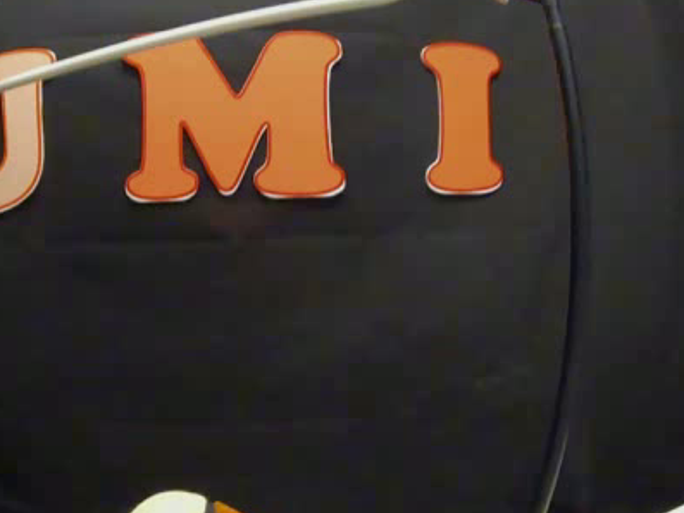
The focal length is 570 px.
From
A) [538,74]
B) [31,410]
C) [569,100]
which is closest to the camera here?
[569,100]

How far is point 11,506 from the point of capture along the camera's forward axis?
3.000 ft

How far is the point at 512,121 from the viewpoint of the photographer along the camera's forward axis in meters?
1.091

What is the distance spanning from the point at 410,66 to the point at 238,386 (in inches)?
30.03

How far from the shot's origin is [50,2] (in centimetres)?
82.6

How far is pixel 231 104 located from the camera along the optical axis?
36.80 inches

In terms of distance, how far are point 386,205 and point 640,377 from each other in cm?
85.6

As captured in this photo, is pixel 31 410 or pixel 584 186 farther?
pixel 31 410

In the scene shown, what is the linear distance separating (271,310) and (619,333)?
2.764ft

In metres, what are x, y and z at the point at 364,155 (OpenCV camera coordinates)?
(0.046, -0.207, 1.001)

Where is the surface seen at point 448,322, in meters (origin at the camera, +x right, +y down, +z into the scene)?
(0.213, 0.143, 1.059)

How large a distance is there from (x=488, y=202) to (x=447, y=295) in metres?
0.222

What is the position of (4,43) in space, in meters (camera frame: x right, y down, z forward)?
(-0.595, -0.459, 0.807)

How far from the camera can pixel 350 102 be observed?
99.0 centimetres

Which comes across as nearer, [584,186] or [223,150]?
[584,186]

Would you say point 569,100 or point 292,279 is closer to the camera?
point 569,100

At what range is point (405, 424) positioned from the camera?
1.059 m

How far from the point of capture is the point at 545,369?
3.707 ft

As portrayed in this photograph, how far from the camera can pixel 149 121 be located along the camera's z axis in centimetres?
90.0

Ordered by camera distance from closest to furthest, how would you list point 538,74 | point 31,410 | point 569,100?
point 569,100 → point 31,410 → point 538,74

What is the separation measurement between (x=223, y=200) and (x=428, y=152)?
1.323ft

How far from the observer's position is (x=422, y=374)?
1.055 metres

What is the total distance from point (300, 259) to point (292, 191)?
0.136m
